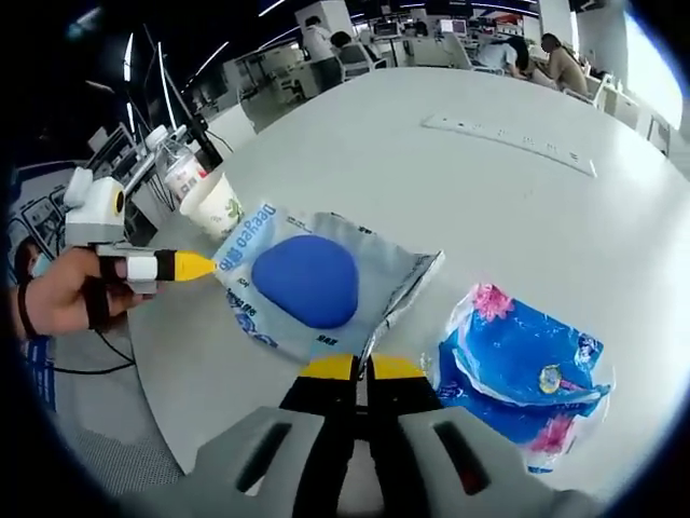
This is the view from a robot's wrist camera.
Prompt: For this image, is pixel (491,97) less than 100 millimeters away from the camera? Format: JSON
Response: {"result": false}

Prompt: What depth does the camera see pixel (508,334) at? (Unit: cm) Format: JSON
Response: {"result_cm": 11.9}

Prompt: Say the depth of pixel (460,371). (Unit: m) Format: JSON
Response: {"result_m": 0.101}

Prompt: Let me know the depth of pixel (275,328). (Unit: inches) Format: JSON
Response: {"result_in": 6.6}

